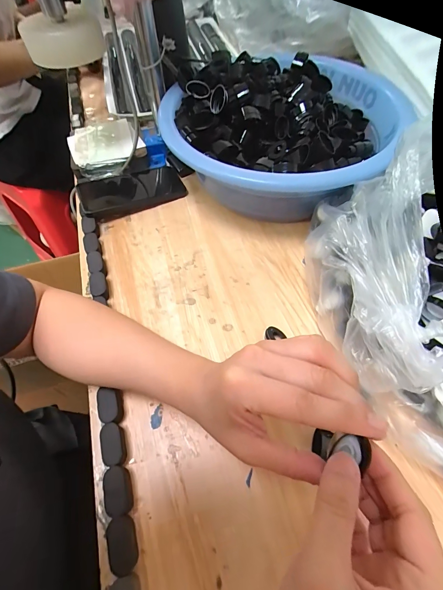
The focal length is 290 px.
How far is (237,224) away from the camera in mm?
452

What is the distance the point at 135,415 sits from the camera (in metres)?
0.299

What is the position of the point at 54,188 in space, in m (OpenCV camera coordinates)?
(-0.455, -0.290, 0.799)

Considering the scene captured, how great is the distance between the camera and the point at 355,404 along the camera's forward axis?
15.9 centimetres

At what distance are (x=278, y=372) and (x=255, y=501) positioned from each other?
0.160 m

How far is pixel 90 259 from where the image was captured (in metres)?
0.392

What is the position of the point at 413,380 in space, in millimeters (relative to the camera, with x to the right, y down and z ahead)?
(151, 68, 231)

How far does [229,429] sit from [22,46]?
0.801m

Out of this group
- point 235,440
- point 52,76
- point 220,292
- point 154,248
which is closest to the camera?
point 235,440

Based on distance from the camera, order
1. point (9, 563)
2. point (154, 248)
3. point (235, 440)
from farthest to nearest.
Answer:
point (154, 248), point (9, 563), point (235, 440)

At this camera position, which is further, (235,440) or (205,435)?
(205,435)

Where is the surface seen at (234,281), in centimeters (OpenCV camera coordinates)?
(1.7, -1.8, 38.9)

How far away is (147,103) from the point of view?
766mm

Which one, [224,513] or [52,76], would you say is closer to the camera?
[224,513]

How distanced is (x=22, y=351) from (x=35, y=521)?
0.165 m

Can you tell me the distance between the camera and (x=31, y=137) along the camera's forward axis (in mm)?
765

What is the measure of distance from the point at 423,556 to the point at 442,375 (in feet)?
0.434

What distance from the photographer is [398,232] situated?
27.2cm

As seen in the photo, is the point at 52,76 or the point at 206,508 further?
the point at 52,76

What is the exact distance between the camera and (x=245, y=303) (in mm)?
369

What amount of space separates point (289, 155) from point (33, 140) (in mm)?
744

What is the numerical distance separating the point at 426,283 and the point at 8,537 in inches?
15.97

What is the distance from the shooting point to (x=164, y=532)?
0.818 feet
